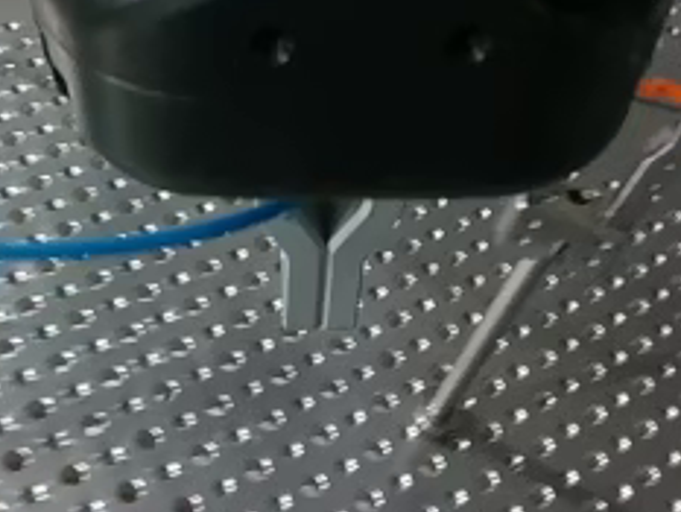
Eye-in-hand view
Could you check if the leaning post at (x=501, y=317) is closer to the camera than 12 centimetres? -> No
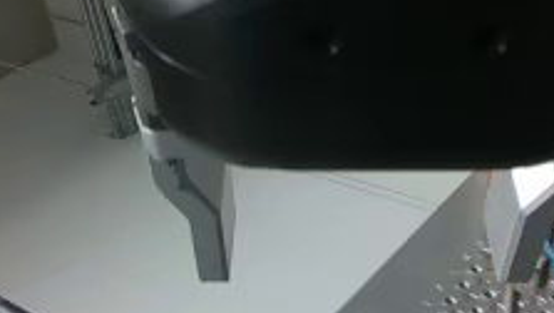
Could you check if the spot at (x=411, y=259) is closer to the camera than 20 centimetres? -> No
